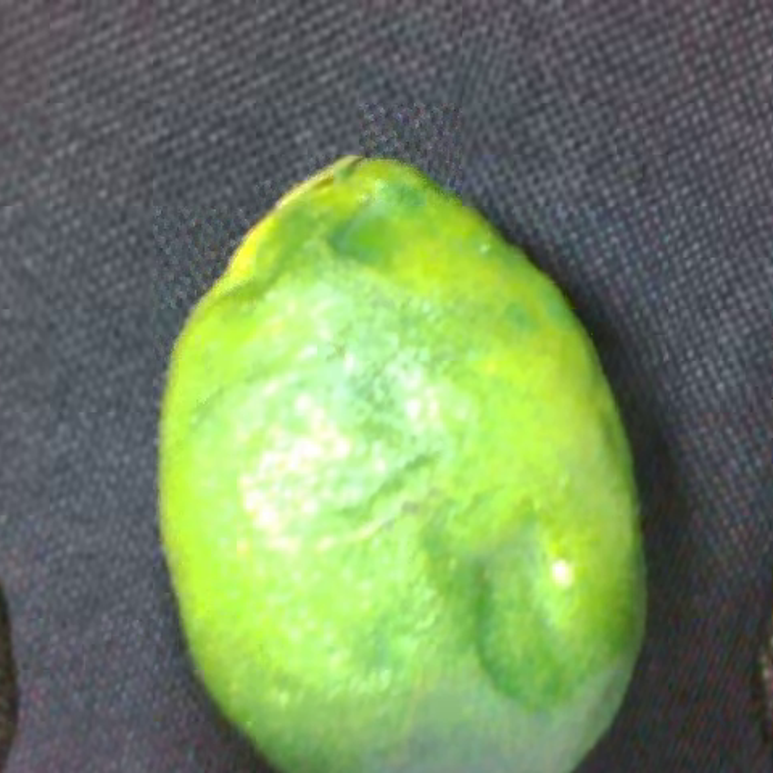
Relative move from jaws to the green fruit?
Right: 0.2 centimeters, up: 2.0 centimeters and back: 0.4 centimeters.
